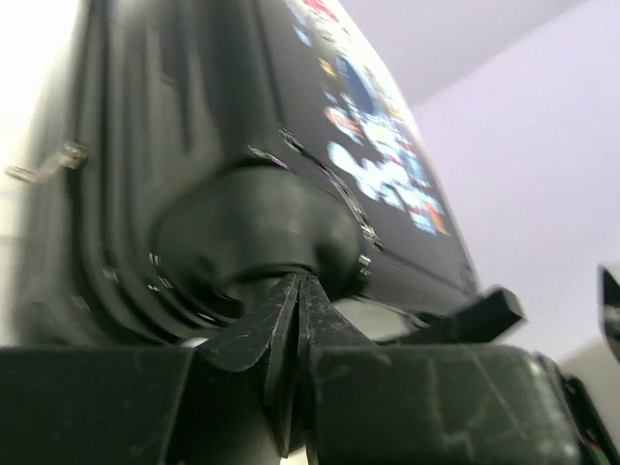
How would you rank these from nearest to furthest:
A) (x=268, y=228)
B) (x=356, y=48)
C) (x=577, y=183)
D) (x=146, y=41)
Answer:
(x=268, y=228) → (x=146, y=41) → (x=356, y=48) → (x=577, y=183)

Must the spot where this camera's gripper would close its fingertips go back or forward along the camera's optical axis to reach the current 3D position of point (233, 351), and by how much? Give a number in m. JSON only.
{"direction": "back", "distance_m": 0.075}

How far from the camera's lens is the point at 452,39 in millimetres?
760

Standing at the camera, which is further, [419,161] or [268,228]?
[419,161]

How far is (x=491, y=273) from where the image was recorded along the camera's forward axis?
2.593ft

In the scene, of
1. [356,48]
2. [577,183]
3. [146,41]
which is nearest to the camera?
[146,41]

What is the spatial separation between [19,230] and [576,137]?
88.1 cm

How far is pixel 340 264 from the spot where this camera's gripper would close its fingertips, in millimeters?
36

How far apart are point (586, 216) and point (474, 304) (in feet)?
2.22

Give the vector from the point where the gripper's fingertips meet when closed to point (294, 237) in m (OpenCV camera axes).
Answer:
(-0.002, -0.016, 0.000)

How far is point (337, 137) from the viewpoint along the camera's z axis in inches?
9.07

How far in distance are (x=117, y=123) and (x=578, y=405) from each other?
0.24 meters

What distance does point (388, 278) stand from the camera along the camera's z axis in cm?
21.7

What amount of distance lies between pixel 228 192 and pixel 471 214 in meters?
0.78

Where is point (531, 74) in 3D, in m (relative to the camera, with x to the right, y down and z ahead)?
(0.459, -0.344, 0.788)

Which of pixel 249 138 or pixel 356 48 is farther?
pixel 356 48

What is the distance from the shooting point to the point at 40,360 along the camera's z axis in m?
0.03

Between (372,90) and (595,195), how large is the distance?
56.5 cm

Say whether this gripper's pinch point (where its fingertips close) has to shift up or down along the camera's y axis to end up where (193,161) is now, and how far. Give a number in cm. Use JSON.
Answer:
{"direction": "up", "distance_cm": 4.8}

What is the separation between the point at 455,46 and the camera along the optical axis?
78.0 centimetres

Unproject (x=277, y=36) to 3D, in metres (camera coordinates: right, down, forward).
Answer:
(-0.020, -0.115, 0.216)

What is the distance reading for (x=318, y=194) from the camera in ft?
0.56

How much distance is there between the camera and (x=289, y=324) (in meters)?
0.09

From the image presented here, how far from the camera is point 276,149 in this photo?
15.8 centimetres

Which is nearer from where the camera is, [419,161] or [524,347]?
[419,161]

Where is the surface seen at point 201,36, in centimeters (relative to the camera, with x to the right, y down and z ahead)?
(-5.5, -10.0, 18.6)

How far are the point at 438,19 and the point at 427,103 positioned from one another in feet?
0.75
